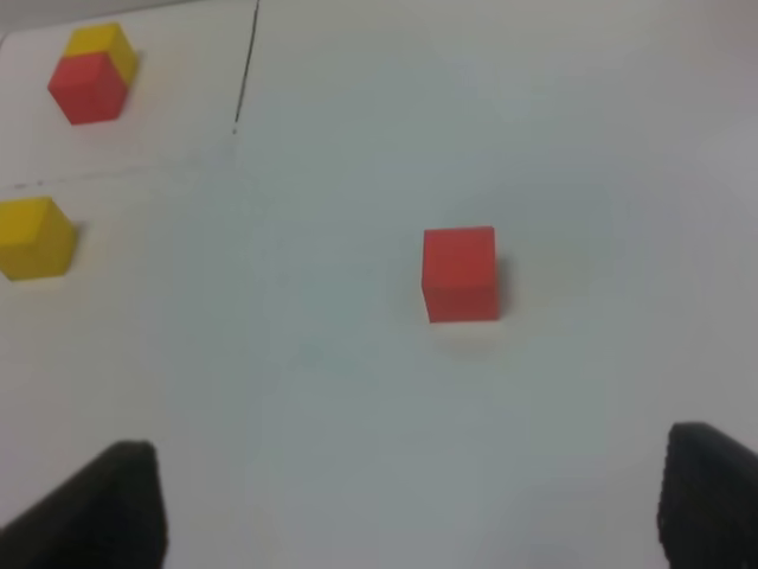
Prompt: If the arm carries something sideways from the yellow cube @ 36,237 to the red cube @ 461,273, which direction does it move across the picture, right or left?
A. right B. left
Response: A

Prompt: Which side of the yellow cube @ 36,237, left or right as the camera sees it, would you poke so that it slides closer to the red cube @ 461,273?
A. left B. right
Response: A

